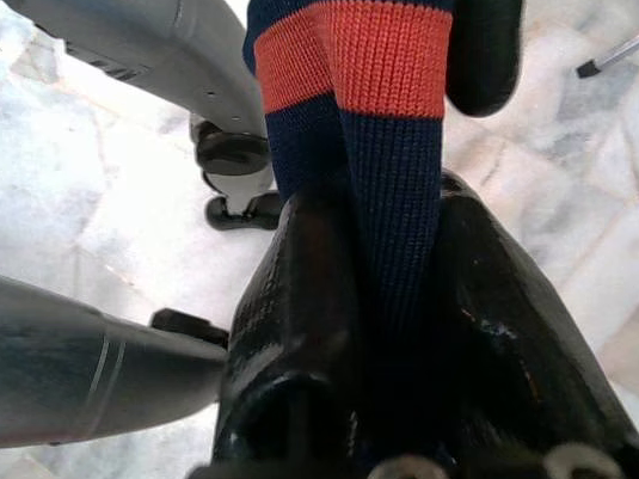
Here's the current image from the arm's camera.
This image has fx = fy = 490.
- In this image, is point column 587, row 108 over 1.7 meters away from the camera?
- no
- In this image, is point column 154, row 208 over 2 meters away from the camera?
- no
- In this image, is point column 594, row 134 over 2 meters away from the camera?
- no
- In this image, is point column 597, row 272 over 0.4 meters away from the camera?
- yes
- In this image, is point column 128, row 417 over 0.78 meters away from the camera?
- no
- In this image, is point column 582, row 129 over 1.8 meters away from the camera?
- no
